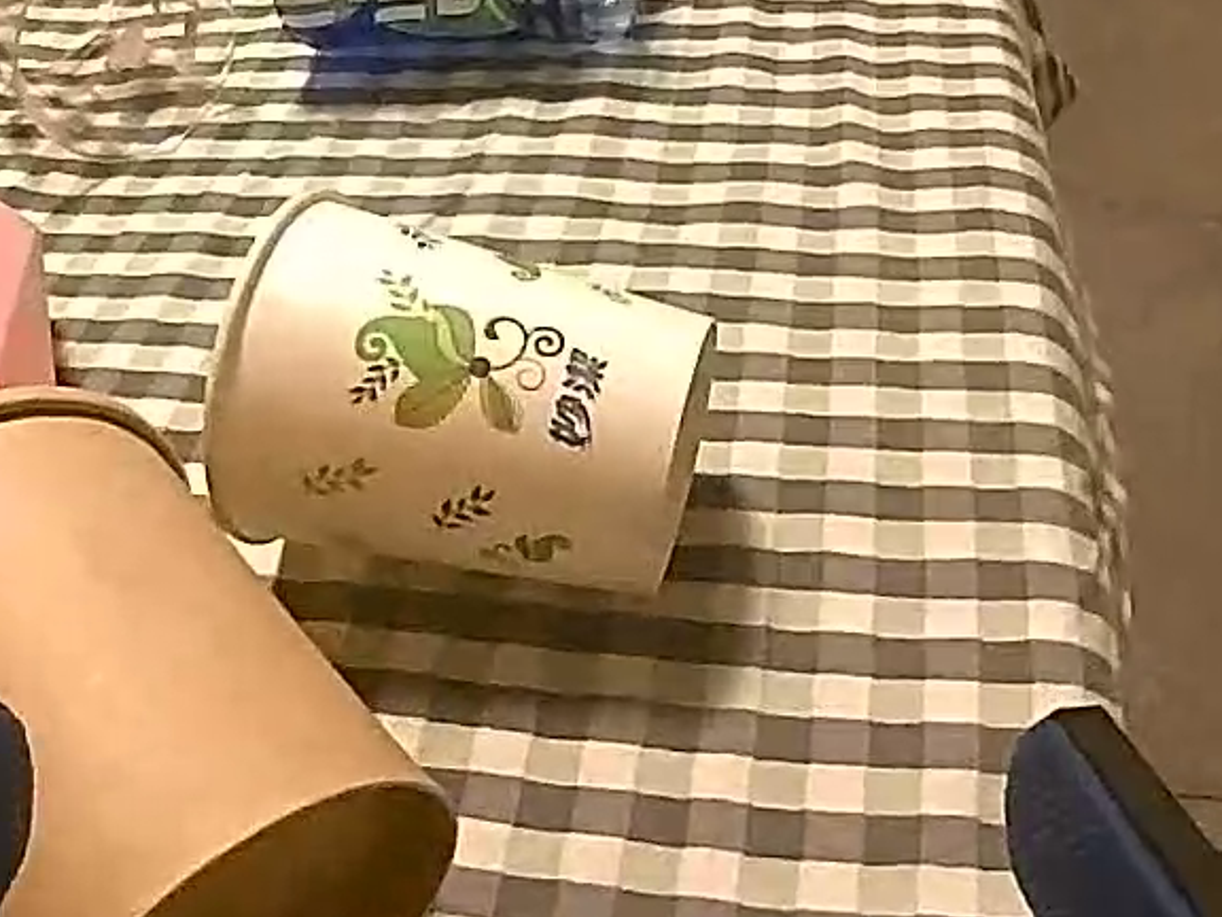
With equal real widths, which would appear narrower in the image: the brown paper cup at column 234, row 841 or the white printed cup at column 435, row 400? -> The white printed cup
Putting the white printed cup at column 435, row 400 and the brown paper cup at column 234, row 841 in a lunchbox without changing their sideways order in the image, on which side does the white printed cup at column 435, row 400 end up: left or right? -> Right
Applying a synthetic depth-of-field filter focused right near the lens, which would lose less detail, the brown paper cup at column 234, row 841 or the white printed cup at column 435, row 400? -> The brown paper cup
Suppose the white printed cup at column 435, row 400 gets packed so it sits right over the brown paper cup at column 234, row 841. In the photo, does the white printed cup at column 435, row 400 move left or right? -> Left
